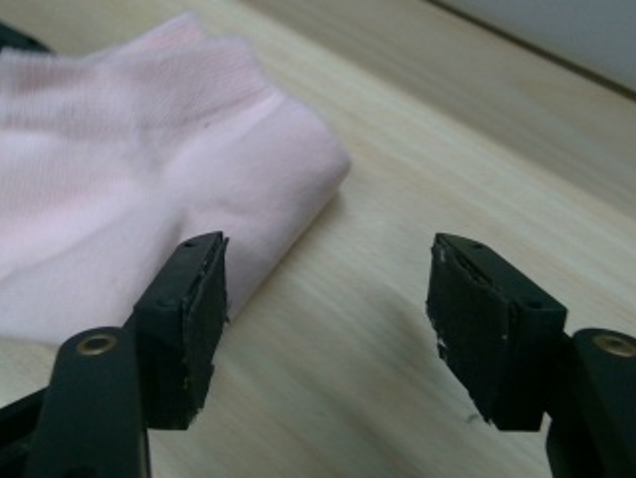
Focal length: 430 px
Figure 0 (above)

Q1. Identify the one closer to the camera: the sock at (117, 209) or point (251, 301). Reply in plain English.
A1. Of the sock at (117, 209) and point (251, 301), nearest the camera position is the sock at (117, 209).

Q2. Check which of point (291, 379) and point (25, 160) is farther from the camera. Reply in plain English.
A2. From the camera's viewpoint, the farther of point (291, 379) and point (25, 160) is point (291, 379).

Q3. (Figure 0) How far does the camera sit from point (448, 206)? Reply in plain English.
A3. Measured from the camera, point (448, 206) is 13.3 centimetres away.

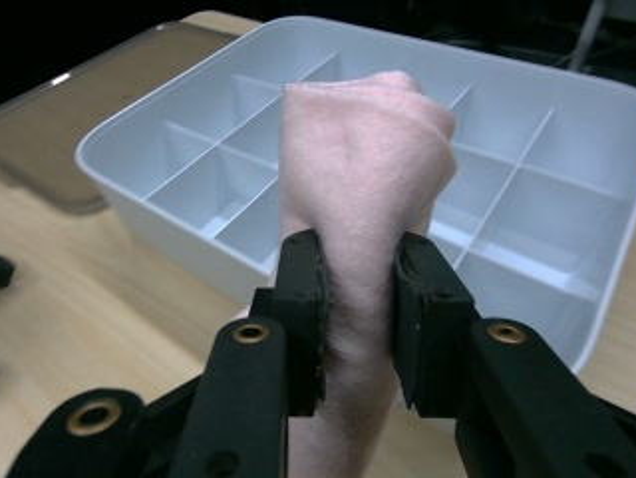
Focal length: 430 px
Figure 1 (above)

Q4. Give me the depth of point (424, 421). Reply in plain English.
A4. The camera is separated from point (424, 421) by 22.5 centimetres.

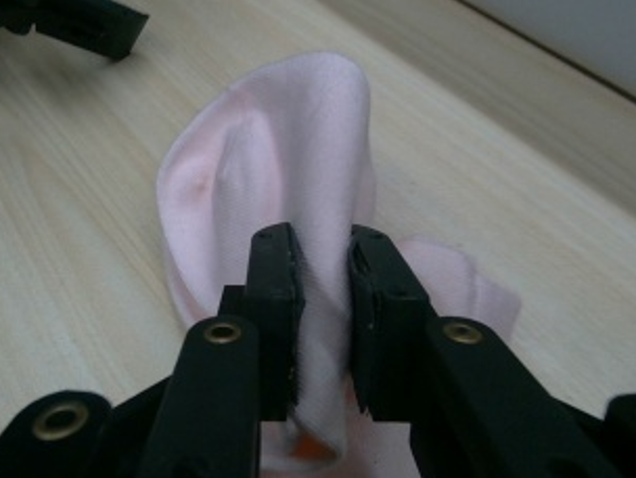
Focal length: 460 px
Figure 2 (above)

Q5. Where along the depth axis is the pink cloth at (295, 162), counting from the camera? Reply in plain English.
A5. The depth at the pink cloth at (295, 162) is 11.0 centimetres.

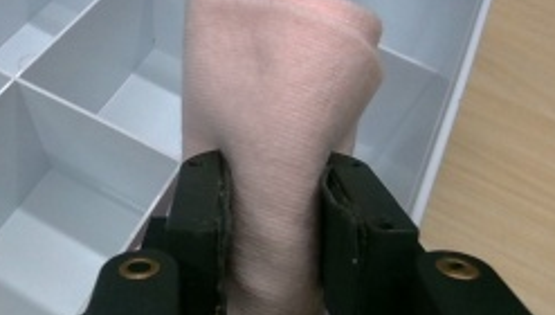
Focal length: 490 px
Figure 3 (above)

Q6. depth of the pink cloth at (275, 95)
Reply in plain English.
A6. The depth at the pink cloth at (275, 95) is 9.0 centimetres.

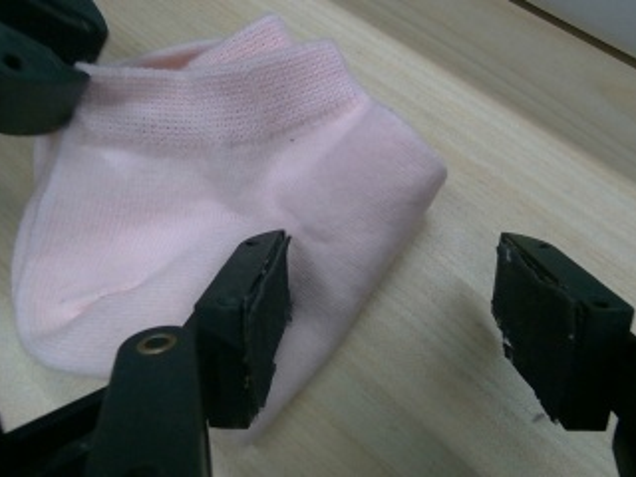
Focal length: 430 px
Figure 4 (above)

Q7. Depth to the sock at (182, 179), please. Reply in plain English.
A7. The range from the camera to the sock at (182, 179) is 10.1 centimetres.

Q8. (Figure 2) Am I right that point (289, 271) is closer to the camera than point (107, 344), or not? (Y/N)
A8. Y

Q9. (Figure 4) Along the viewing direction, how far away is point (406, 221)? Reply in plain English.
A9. The distance between the camera and point (406, 221) comes out to 9.7 centimetres.

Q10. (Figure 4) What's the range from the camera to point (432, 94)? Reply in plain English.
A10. Measured from the camera, point (432, 94) is 14.0 centimetres away.

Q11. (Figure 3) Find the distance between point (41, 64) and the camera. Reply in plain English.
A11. The distance between the camera and point (41, 64) comes out to 15.8 centimetres.

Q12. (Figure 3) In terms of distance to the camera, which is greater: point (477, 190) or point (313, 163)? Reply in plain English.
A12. Between point (477, 190) and point (313, 163), the more distant from the lens is point (477, 190).

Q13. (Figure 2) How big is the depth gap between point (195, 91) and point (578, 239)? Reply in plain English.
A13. Point (195, 91) is more remote from the camera than point (578, 239) by 2.8 centimetres.

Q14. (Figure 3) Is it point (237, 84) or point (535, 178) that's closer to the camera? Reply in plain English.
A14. In the comparison between point (237, 84) and point (535, 178), the closer to the camera is point (237, 84).

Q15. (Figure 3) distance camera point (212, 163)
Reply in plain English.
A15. The photo places point (212, 163) at a depth of 9.3 centimetres.

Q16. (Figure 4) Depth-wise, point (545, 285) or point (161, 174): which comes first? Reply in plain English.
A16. Comparing how far point (545, 285) and point (161, 174) are from the camera, the nearer is point (545, 285).

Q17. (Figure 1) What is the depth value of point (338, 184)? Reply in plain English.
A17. The estimated depth of point (338, 184) from the camera is 9.3 centimetres.

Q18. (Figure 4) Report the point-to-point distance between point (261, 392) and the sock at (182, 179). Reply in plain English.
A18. The straight-line distance between point (261, 392) and the sock at (182, 179) is 5.4 centimetres.

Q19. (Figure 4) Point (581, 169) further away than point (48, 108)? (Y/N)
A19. Y

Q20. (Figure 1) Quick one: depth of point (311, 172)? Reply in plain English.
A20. Seen from the camera, point (311, 172) lies at a depth of 9.7 centimetres.

